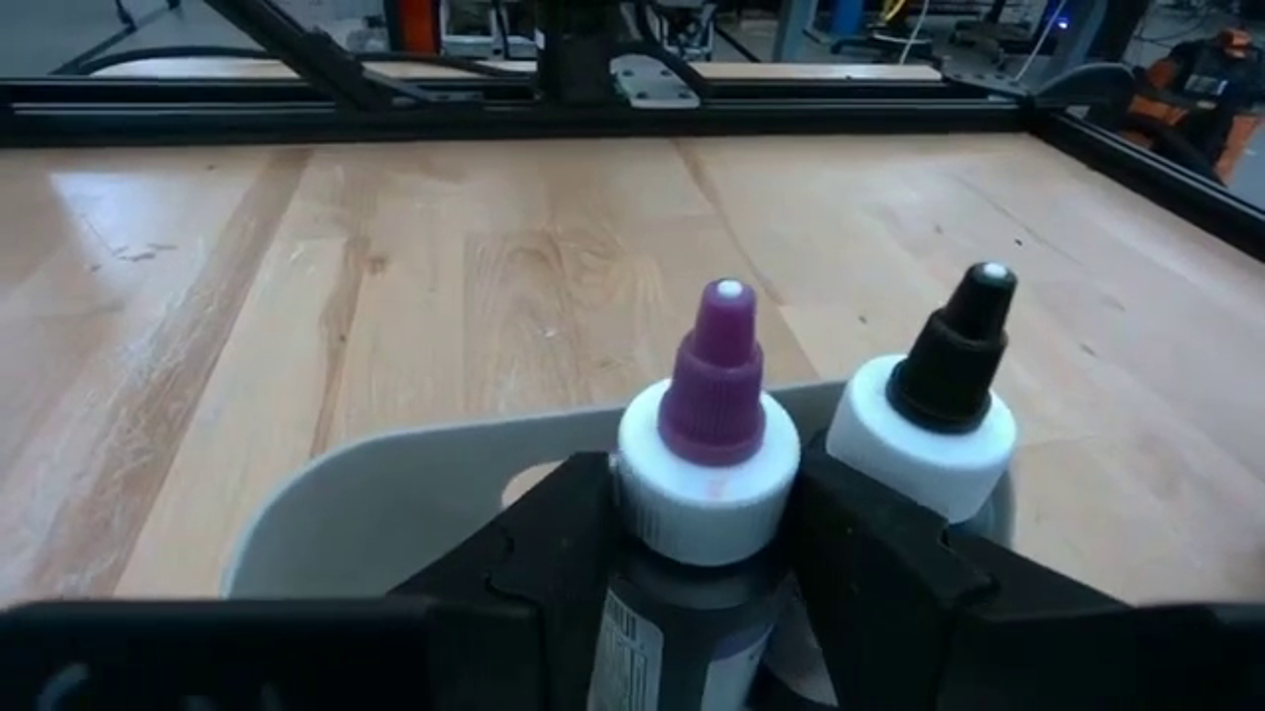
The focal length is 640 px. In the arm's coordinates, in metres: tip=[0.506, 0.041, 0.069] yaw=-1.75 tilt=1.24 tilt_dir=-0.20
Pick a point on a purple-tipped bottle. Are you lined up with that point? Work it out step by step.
Purple-tipped bottle: pixel (708, 437)
Where the gripper would land if lowered vertically: (698, 469)
Offset right in the image ≈ -0.002 m
Offset up in the image ≈ -0.012 m (measured in the arm's xy plane; from this camera angle, the point appears above the landing spot)
Image right, in the arm's axes = (cos(yaw), sin(yaw)) = (cos(-1.75), sin(-1.75)) = (-0.178, -0.984)
Image up, in the arm's axes = (-sin(yaw), cos(yaw)) = (0.984, -0.178)
Move = offset right × image right + offset up × image up = -0.002 × (-0.178, -0.984) + (-0.012) × (0.984, -0.178) = (-0.011, 0.004) m
Target = tip + move = (0.506, 0.041) + (-0.011, 0.004) = (0.495, 0.045) m
Length of the move = √((-0.011)² + 0.004²) = 0.012 m
Lined up (within 0.02 m)? 0.012 < 0.02, so yes
